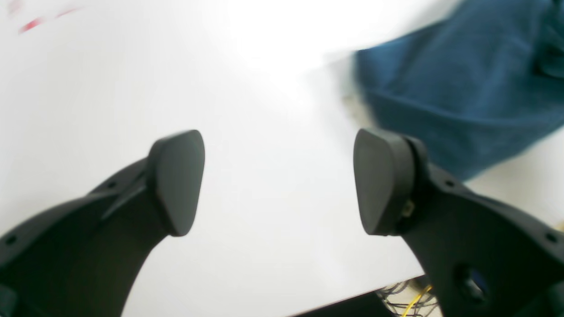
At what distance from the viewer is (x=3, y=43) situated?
0.258 metres

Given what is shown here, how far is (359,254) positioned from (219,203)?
0.152 metres

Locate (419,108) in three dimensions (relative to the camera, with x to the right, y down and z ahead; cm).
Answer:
(13.4, -4.9, 23.8)

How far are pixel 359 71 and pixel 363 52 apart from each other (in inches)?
0.75

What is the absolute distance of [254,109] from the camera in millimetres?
250

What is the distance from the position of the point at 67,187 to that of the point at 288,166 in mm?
229

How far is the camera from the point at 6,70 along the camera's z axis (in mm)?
259

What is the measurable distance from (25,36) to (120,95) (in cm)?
12.0

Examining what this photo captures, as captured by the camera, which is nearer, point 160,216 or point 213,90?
point 160,216

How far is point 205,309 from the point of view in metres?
0.254

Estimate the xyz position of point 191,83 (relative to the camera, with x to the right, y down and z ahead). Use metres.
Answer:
(-0.091, -0.075, 0.252)

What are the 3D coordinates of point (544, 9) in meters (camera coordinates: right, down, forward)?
(0.256, -0.146, 0.233)

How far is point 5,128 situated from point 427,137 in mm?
436

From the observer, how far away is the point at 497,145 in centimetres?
24.3

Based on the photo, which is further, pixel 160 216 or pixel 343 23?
pixel 343 23

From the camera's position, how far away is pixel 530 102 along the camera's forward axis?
24.5cm

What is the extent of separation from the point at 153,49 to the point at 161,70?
0.074 ft

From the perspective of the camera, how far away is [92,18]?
0.255 metres

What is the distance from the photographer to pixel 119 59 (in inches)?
10.02

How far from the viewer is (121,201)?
0.223 ft
